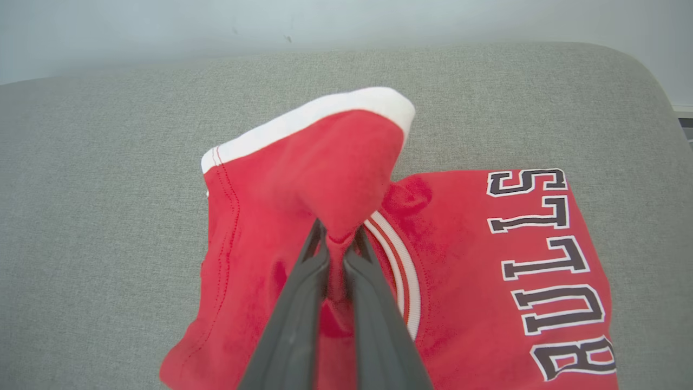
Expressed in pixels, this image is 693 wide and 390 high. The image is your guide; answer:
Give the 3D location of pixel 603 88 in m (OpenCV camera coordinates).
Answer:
(0.274, -0.112, 0.267)

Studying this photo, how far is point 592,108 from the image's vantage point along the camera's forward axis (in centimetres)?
25.5

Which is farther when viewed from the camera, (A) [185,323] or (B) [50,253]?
(B) [50,253]

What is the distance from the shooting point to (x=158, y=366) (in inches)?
7.90

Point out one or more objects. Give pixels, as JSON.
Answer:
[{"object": "garment", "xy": [325, 178]}]

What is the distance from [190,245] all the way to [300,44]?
38.3 cm

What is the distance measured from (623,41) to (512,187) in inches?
16.42

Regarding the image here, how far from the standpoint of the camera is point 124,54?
0.50 metres

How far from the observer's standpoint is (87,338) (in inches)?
8.43

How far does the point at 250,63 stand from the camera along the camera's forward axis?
12.37 inches

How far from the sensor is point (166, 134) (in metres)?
0.28

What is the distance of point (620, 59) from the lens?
28.7 cm

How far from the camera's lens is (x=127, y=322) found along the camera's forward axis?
21.3 centimetres

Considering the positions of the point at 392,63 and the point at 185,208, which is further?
the point at 392,63

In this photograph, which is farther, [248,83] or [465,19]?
[465,19]

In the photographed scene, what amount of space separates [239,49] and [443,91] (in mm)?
389

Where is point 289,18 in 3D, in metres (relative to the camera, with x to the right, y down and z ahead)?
(-0.085, -0.277, 0.411)

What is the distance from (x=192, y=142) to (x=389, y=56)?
0.23 m
